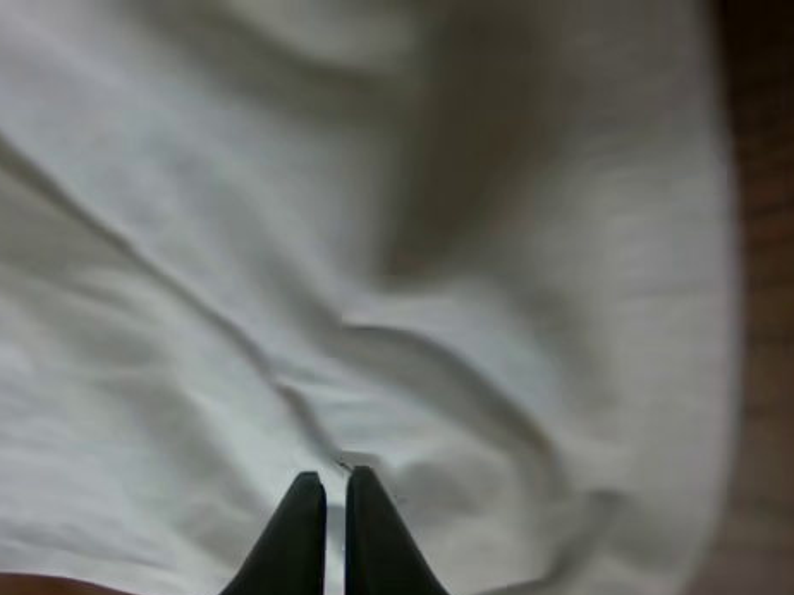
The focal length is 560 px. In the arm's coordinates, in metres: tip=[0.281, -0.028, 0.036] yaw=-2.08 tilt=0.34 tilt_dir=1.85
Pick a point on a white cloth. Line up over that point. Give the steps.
White cloth: pixel (133, 341)
Spot straight below the gripper: (387, 329)
Error right in the picture ≈ -0.075 m
Error up in the picture ≈ -0.022 m
Picture right, in the arm's axes = (cos(yaw), sin(yaw)) = (cos(-2.08), sin(-2.08)) = (-0.487, -0.873)
Picture up, in the arm's axes = (-sin(yaw), cos(yaw)) = (0.873, -0.487)
Move = error right · picture right + error up · picture up = -0.075 · (-0.487, -0.873) + (-0.022) · (0.873, -0.487) = (0.017, 0.076) m
Goal = tip + move = (0.281, -0.028) + (0.017, 0.076) = (0.298, 0.048) m
Distance to move = √(0.017² + 0.076²) = 0.078 m
Lined up already (within 0.02 m)? 0.078 ≥ 0.02, so no
